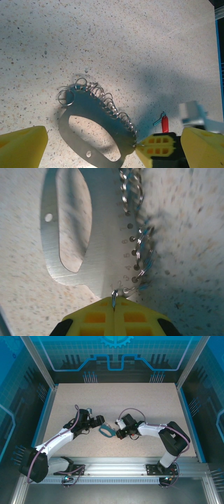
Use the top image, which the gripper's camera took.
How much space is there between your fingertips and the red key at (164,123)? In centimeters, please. 26.9 centimeters
